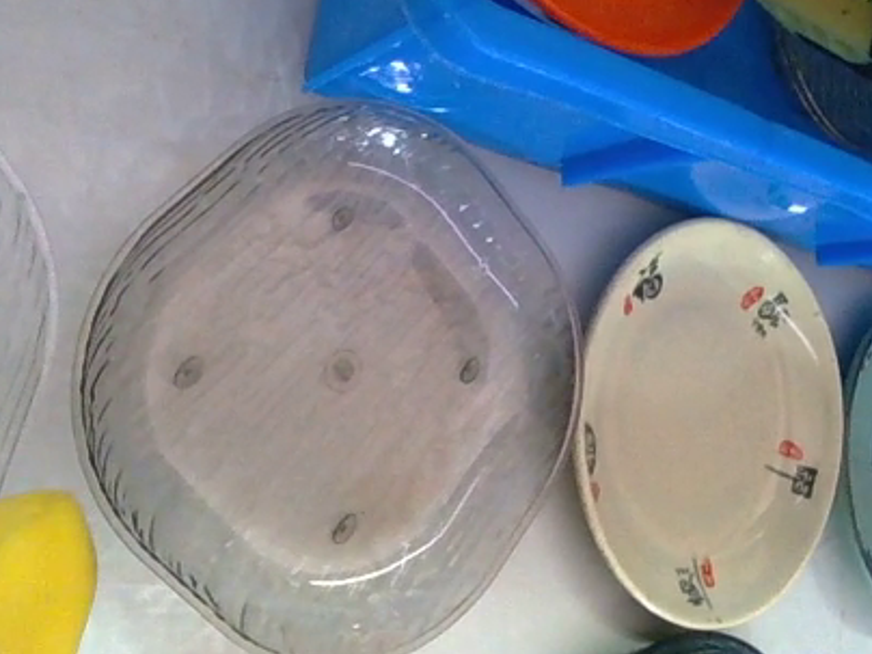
(1) Moving left or right — which one takes the gripper away from the beige plate at pixel 709,439?
A: right
B: left
Solution: B
(2) Does 300 millimetres of forward motion undershoot the beige plate at pixel 709,439, in terms of where the gripper's fingertips end up?
A: Yes
B: No
Solution: B
